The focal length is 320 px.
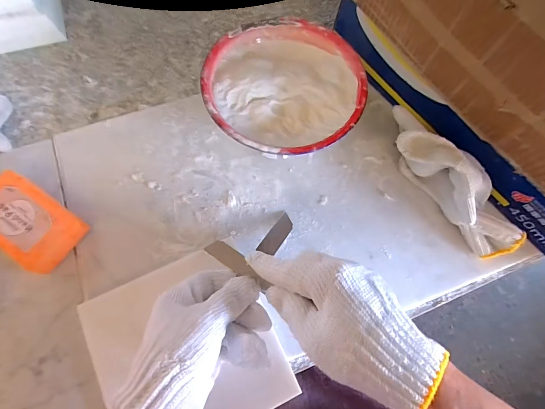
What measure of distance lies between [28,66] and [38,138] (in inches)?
4.13

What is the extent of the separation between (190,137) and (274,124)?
0.319ft

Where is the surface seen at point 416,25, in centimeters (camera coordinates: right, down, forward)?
(13.1, -16.2, 29.4)

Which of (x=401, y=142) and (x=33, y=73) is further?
(x=33, y=73)

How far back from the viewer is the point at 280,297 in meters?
0.26

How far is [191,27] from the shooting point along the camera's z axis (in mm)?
429

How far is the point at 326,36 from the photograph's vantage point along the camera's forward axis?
0.36 meters

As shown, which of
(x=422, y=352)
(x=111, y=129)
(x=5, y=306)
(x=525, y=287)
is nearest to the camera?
(x=422, y=352)

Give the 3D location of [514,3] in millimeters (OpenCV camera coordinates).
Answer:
(162, -135, 218)

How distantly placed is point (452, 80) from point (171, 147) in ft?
0.93

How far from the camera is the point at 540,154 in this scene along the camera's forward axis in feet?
0.88

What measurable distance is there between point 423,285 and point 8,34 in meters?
0.55

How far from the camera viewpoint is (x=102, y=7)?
44.1 centimetres

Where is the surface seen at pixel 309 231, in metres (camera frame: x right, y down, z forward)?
(0.038, 0.028, 0.337)

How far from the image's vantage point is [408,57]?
32.2cm

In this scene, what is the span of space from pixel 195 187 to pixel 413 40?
0.26 metres

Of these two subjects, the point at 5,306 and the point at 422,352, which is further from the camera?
the point at 5,306

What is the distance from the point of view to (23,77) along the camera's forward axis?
38.8 cm

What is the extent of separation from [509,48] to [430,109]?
10.4 centimetres

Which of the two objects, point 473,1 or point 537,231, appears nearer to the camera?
point 473,1

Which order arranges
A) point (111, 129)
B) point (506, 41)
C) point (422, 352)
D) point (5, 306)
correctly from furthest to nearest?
point (111, 129) > point (5, 306) > point (506, 41) > point (422, 352)

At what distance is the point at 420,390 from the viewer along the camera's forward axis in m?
0.19

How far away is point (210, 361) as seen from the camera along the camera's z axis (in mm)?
220
